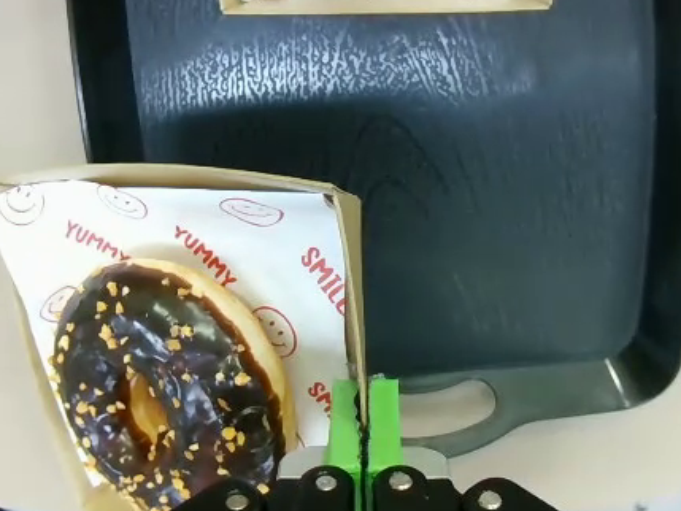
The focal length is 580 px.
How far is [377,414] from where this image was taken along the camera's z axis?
12.5 cm

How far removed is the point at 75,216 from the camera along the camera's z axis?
0.160 metres

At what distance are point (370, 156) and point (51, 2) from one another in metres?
0.182

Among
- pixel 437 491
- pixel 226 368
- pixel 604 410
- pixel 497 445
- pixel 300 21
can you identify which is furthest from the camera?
pixel 497 445

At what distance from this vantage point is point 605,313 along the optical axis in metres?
0.286

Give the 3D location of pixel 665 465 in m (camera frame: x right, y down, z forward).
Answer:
(0.220, 0.143, 0.329)

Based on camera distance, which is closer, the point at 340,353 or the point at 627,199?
the point at 340,353

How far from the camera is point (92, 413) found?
16.8cm

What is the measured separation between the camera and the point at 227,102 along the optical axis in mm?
257

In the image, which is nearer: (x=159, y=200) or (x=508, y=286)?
(x=159, y=200)

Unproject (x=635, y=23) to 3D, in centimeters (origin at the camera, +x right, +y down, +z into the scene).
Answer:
(13.9, -11.1, 23.3)

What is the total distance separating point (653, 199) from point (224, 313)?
223 millimetres

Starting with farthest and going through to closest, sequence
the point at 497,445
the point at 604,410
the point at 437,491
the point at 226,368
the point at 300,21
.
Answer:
the point at 497,445 → the point at 604,410 → the point at 300,21 → the point at 226,368 → the point at 437,491

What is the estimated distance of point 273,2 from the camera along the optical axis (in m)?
0.219

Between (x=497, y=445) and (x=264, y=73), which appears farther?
(x=497, y=445)

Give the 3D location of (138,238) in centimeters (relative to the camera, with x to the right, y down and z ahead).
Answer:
(-5.8, -0.5, 15.8)

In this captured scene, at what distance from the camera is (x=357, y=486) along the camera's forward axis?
0.110 m

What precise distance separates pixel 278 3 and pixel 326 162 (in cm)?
7.8

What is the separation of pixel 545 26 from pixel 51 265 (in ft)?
0.738

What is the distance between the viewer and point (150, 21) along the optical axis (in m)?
0.245

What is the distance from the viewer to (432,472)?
0.359ft

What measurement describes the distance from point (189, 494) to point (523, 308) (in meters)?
0.193

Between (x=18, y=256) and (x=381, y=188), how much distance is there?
16.3cm
